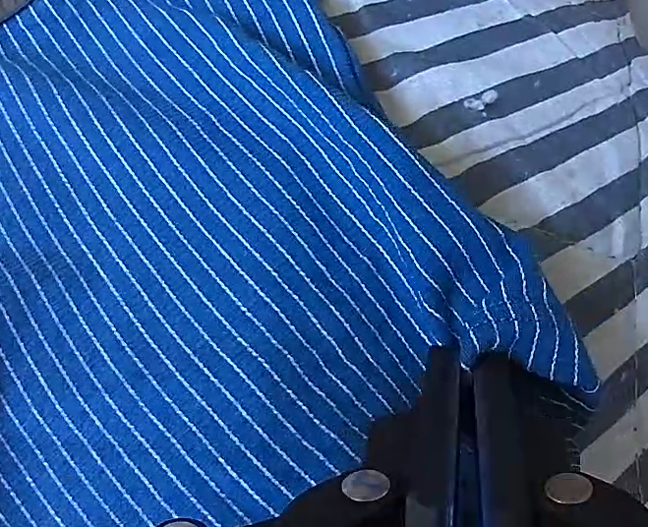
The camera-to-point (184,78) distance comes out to 0.144 meters.
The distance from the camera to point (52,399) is 0.113 meters.
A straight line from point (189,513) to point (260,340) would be 0.037 meters long.
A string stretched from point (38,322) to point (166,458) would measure 0.039 meters.
